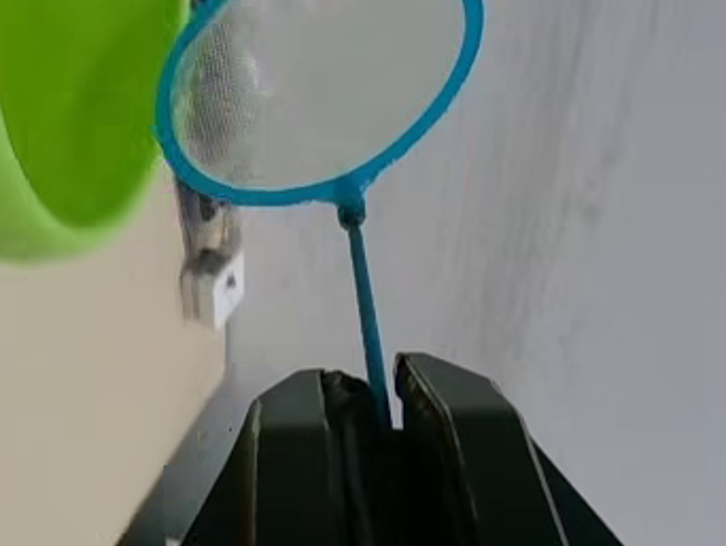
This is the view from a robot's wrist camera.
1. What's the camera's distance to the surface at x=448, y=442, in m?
0.069 meters.
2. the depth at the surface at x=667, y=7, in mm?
566 millimeters.
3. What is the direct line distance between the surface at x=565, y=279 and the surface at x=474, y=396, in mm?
581 millimeters.
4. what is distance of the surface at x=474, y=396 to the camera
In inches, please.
3.0 inches.
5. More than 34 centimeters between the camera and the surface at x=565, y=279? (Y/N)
Y.
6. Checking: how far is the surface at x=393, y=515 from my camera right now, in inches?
2.8 inches.
